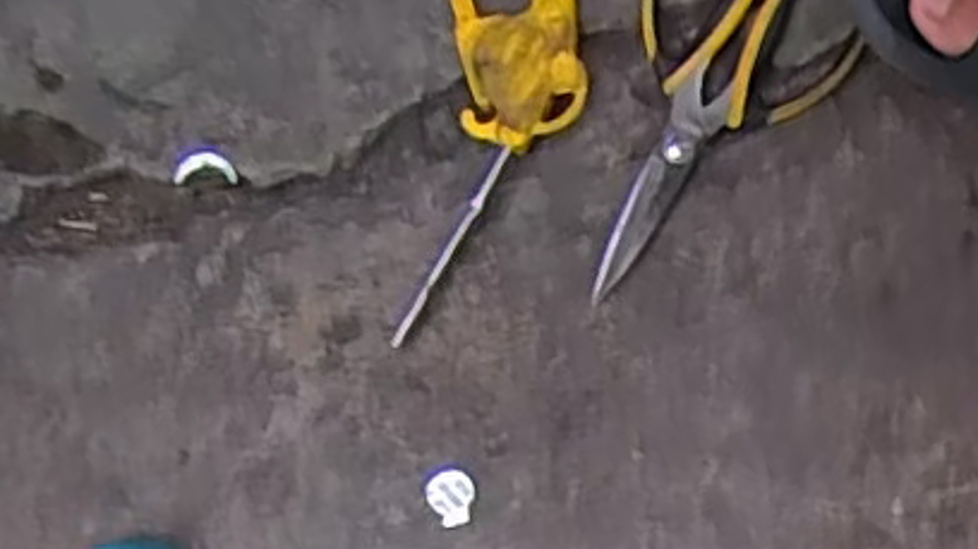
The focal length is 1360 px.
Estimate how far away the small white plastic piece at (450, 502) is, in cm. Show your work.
Edge pixels: (450, 467), (450, 530)
Actual span ≈ 2.8 cm
Apparent span = 530 - 467 = 63 px
Distance from the camera = focal length × actual span / apparent span = 1360 × 2.8 / 63 = 60.4 cm
